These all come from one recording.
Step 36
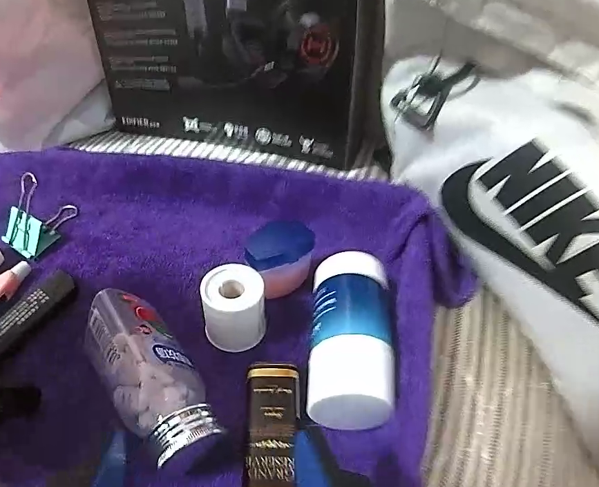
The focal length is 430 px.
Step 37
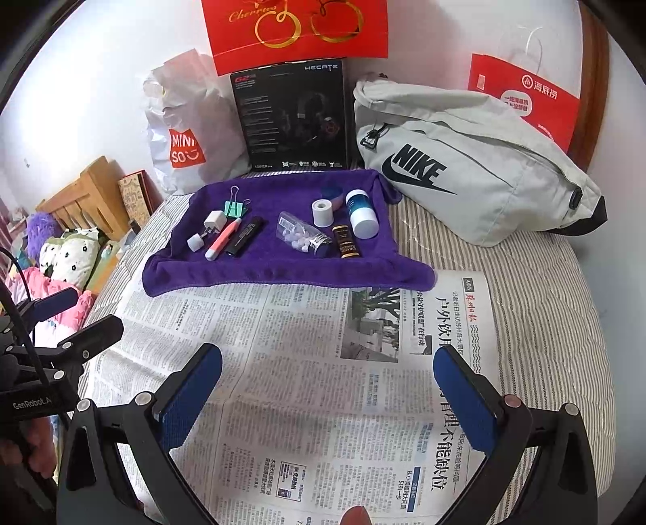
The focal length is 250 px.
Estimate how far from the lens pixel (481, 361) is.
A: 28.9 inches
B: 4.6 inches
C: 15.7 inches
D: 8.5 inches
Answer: D
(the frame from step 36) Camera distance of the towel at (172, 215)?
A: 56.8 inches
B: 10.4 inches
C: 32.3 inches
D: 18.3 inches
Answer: B
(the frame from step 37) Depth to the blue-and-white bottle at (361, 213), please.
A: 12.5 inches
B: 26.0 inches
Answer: A
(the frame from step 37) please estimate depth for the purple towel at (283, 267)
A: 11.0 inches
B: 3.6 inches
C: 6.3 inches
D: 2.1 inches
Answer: A
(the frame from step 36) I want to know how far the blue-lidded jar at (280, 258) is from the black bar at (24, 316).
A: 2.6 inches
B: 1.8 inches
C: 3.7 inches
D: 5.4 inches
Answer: D
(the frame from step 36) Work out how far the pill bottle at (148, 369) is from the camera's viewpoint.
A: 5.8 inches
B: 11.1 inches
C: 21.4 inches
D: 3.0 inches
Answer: A
